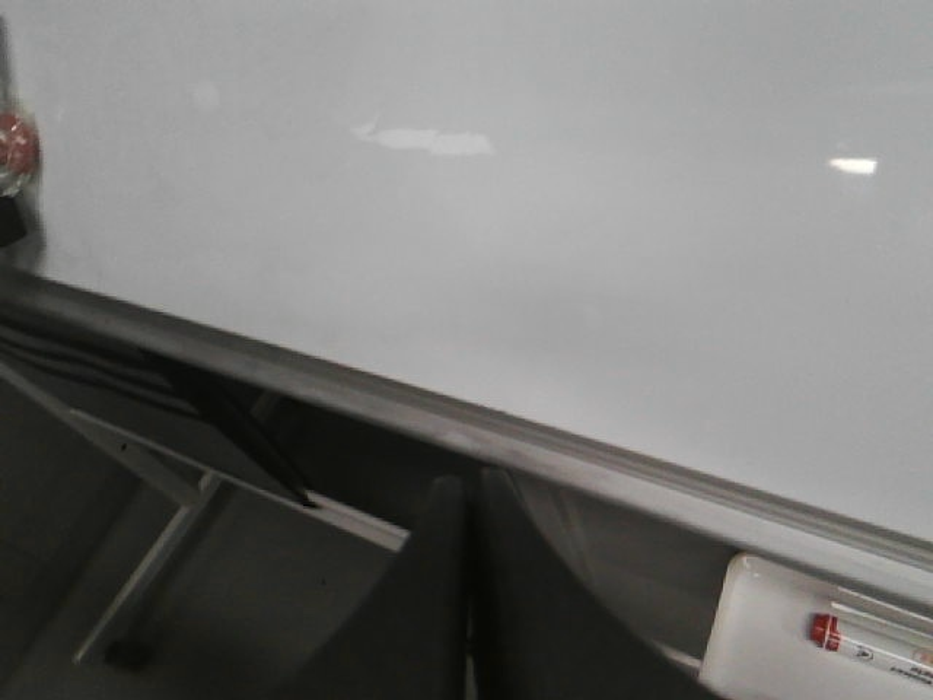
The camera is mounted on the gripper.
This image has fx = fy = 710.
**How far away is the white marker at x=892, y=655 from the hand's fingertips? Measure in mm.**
About 283 mm straight-line.

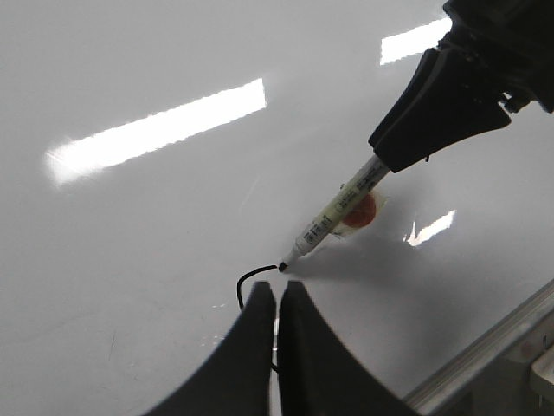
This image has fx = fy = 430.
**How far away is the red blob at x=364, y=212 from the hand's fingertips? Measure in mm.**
About 177 mm straight-line.

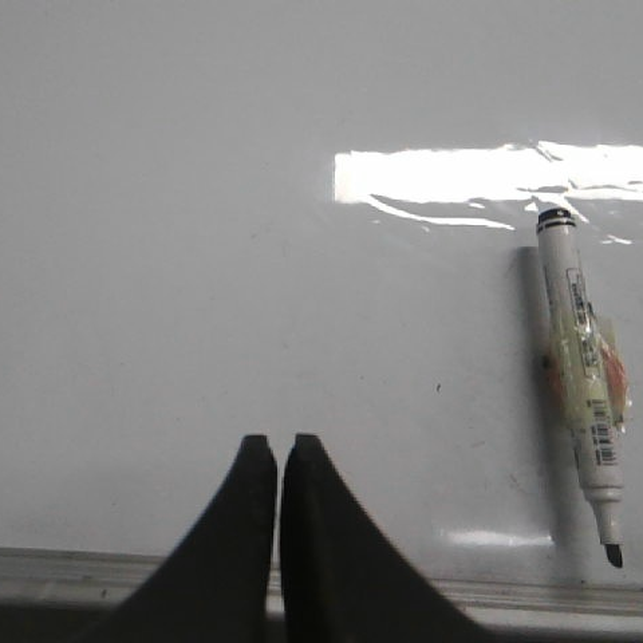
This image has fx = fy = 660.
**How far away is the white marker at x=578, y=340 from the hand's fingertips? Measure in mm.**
About 183 mm straight-line.

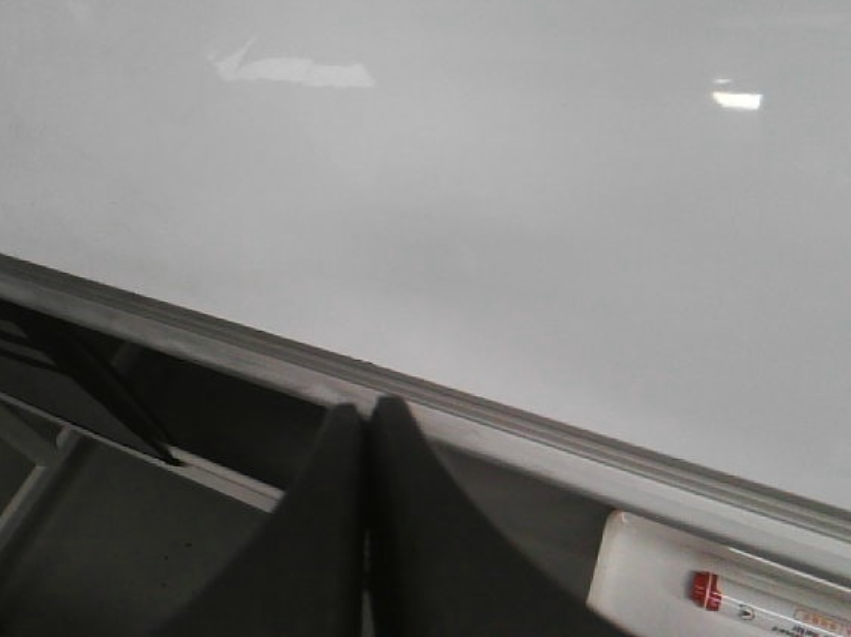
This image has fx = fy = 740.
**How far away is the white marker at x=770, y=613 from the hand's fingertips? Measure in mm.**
About 282 mm straight-line.

